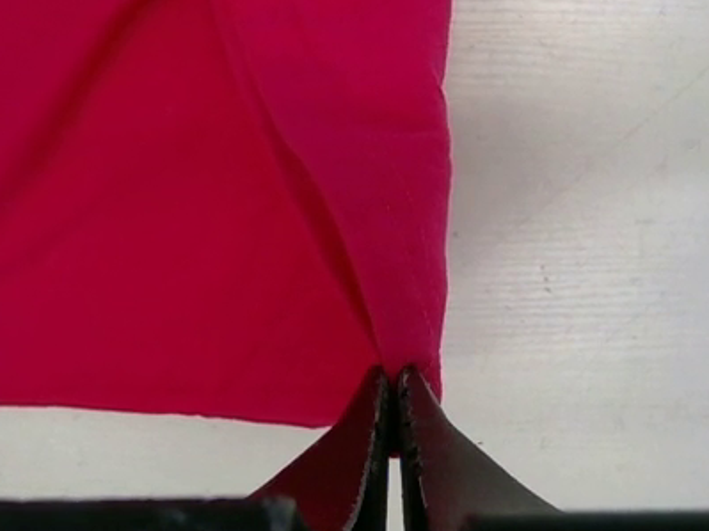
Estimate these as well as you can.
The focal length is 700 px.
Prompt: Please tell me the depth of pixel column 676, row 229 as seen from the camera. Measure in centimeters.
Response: 28.8

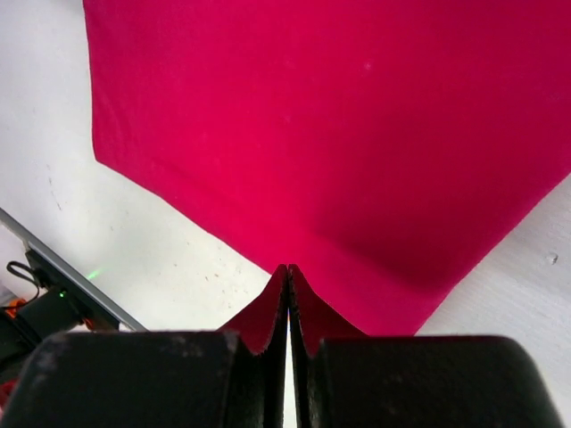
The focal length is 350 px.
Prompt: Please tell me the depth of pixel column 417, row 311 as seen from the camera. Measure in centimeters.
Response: 16.4

